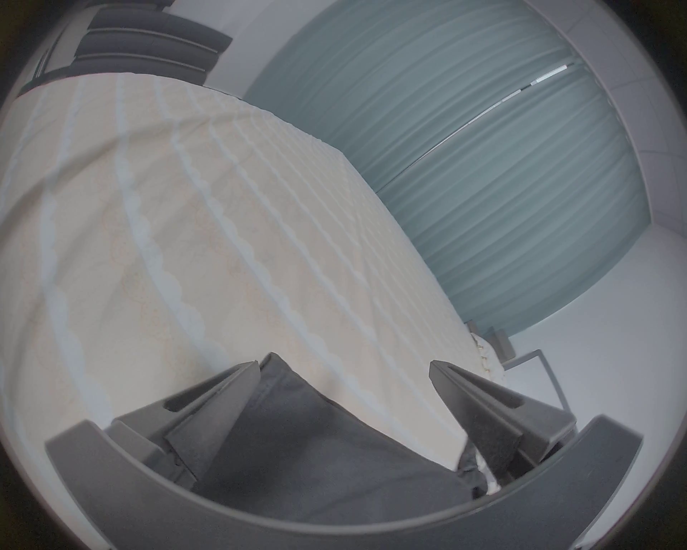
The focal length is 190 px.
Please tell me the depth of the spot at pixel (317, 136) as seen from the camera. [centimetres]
124.0 cm.
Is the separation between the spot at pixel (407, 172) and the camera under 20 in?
No.
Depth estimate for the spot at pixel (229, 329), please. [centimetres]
11.9 cm.
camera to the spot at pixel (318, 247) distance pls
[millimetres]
262 mm.
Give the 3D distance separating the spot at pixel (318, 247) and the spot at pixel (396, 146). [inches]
49.4 in.
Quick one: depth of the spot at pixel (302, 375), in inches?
5.6 in.
